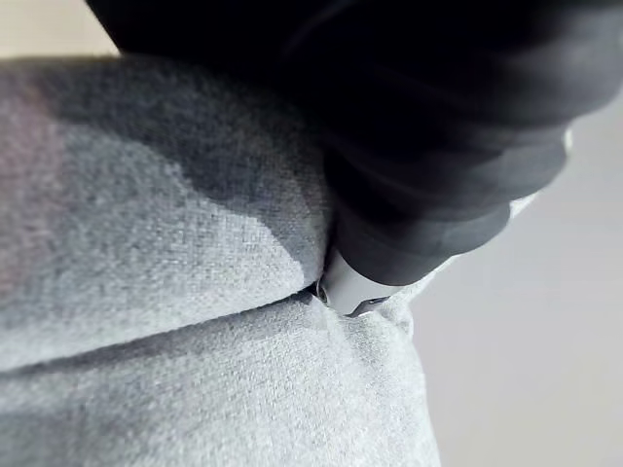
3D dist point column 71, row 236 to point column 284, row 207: 4.3 cm
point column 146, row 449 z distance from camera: 6.6 cm
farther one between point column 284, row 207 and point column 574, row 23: point column 284, row 207
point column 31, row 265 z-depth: 5.8 cm
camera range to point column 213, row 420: 6.9 cm
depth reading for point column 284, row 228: 6.8 cm
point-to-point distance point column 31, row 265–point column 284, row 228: 5.0 cm
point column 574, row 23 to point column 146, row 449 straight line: 10.7 cm
